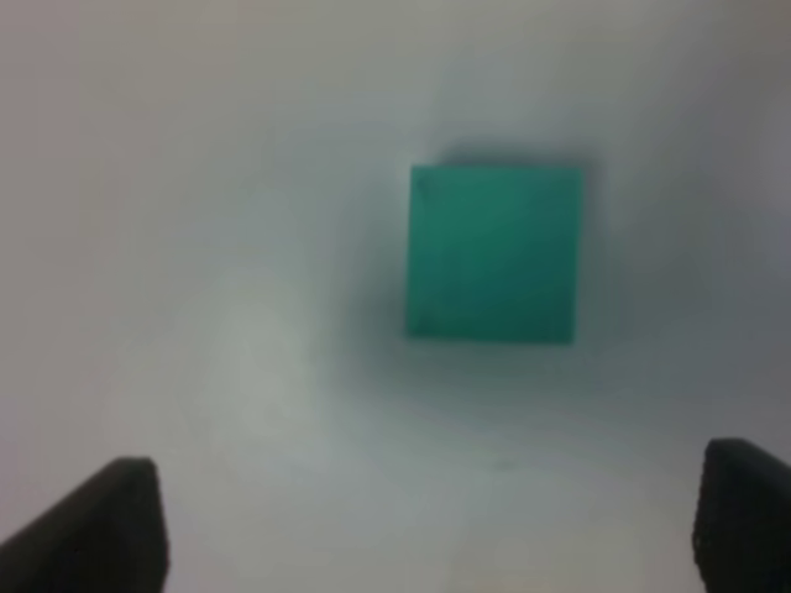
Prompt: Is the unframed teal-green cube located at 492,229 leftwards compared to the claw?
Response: no

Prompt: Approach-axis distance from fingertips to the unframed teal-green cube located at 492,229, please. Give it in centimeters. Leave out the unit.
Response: 7.5

